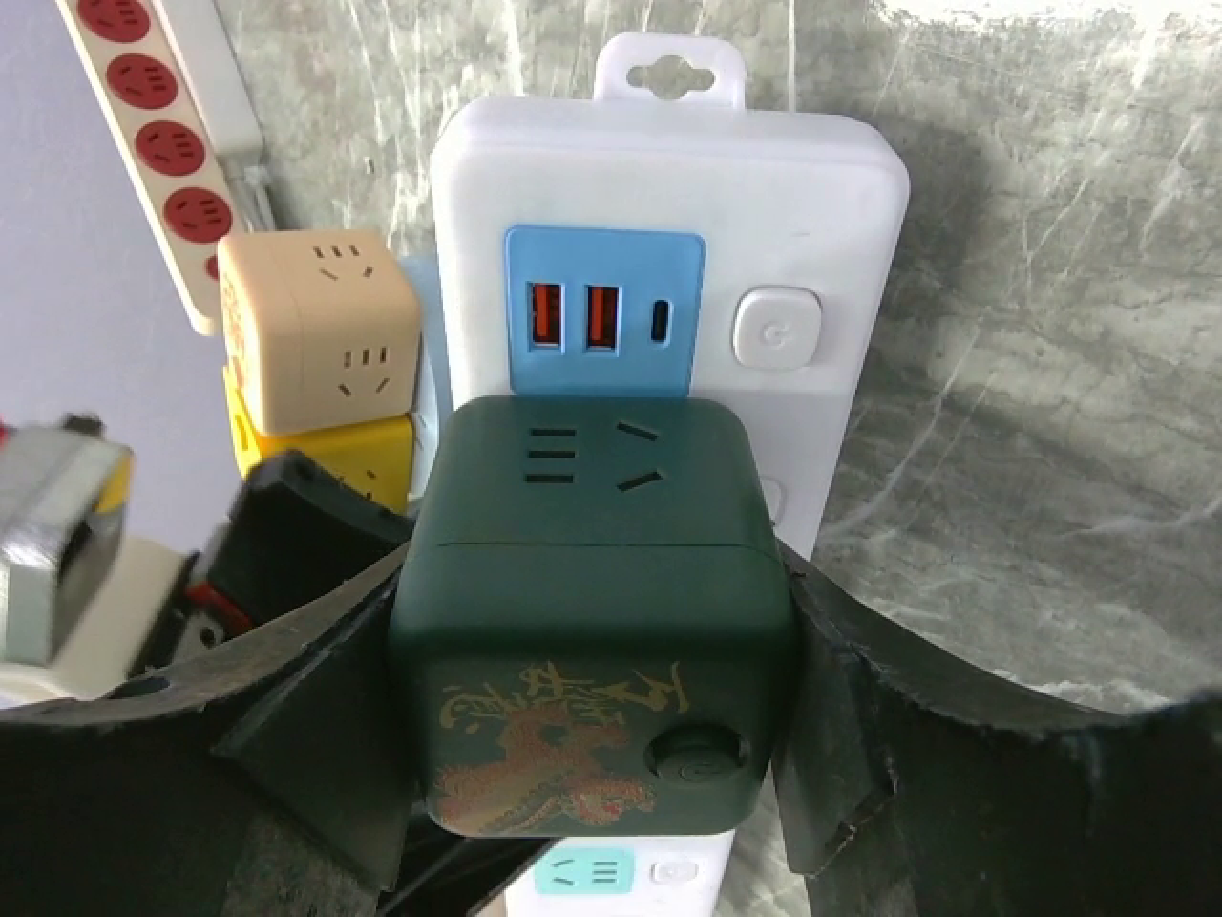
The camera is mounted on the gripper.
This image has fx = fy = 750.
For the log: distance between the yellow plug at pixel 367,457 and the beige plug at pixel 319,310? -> Approximately 7.2 centimetres
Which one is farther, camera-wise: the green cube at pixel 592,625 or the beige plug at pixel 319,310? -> The beige plug
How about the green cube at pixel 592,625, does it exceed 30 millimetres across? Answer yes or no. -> Yes
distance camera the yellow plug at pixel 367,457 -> Approximately 30.1 centimetres
